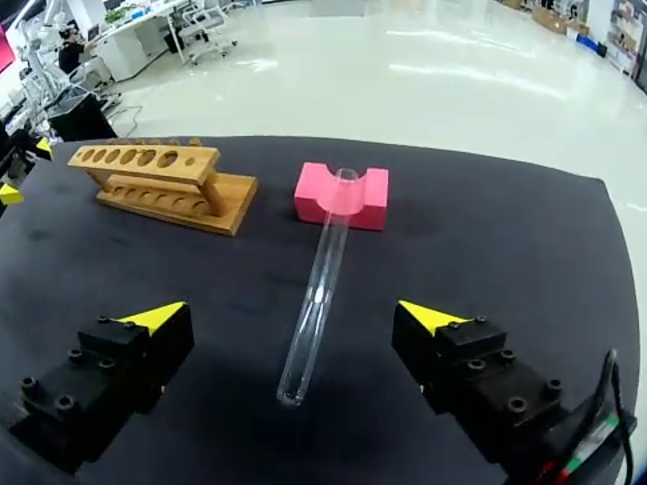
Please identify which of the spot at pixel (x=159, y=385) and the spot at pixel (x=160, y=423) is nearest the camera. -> the spot at pixel (x=159, y=385)
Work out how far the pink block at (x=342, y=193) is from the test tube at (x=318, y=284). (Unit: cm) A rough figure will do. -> 8 cm
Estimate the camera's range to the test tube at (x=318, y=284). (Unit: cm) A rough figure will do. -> 23 cm
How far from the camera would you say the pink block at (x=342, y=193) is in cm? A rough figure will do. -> 25 cm
